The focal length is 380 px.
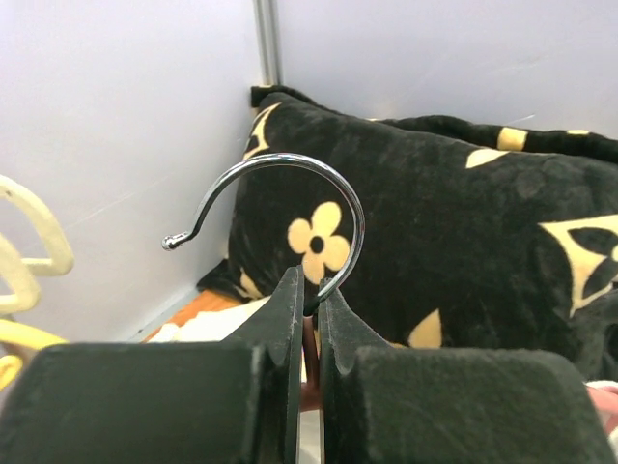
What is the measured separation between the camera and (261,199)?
599mm

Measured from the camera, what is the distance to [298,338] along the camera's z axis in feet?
0.279

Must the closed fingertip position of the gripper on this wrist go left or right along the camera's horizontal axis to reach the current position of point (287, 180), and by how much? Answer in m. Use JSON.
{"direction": "left", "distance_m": 0.041}

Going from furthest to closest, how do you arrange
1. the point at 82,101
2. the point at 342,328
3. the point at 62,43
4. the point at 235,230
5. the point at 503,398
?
the point at 235,230
the point at 82,101
the point at 62,43
the point at 342,328
the point at 503,398

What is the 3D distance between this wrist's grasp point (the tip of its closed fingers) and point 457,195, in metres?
0.346

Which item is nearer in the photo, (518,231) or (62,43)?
(518,231)

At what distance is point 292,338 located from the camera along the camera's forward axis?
0.271 feet

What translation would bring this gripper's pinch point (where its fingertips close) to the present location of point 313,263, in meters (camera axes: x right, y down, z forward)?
(-0.002, 0.021, 0.387)

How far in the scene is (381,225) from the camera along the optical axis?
1.570 feet

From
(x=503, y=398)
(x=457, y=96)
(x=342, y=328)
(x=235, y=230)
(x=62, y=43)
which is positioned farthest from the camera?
(x=235, y=230)

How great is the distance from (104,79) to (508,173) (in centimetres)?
53.9

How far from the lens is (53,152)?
488mm

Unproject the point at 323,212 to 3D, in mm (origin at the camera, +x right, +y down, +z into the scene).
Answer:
(12, -32, 522)

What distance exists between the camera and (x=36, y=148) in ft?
1.545

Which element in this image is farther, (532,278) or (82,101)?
(82,101)

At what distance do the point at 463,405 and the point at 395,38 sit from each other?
0.650 m

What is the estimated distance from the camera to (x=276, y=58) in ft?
2.362

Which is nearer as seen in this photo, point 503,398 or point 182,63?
point 503,398

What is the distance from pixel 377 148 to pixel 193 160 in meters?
0.343

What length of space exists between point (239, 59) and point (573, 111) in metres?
0.540

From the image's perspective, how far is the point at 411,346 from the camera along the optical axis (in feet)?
1.634

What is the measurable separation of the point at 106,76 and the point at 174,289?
1.300 feet

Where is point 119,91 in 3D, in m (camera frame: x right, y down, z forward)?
(-0.279, -0.205, 0.533)

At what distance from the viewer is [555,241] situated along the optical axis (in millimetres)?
395

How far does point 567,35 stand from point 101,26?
1.955 feet

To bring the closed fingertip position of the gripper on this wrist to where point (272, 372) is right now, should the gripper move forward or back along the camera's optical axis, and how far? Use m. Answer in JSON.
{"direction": "back", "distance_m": 0.107}

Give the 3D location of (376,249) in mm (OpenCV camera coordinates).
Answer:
(78, 18, 481)
